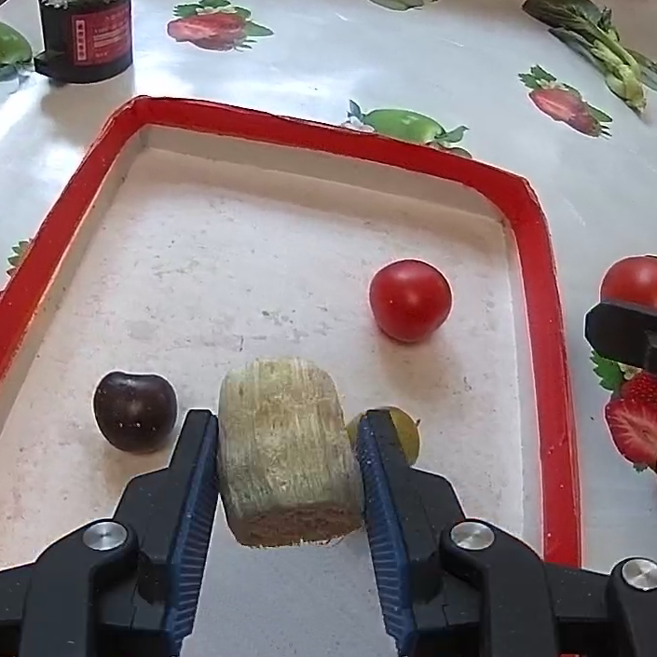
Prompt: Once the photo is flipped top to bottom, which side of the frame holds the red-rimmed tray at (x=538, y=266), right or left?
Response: right

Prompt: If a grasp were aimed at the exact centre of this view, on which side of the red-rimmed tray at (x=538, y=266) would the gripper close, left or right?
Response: left

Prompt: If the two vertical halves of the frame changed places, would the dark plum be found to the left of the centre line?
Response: no

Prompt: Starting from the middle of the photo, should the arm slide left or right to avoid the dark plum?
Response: right

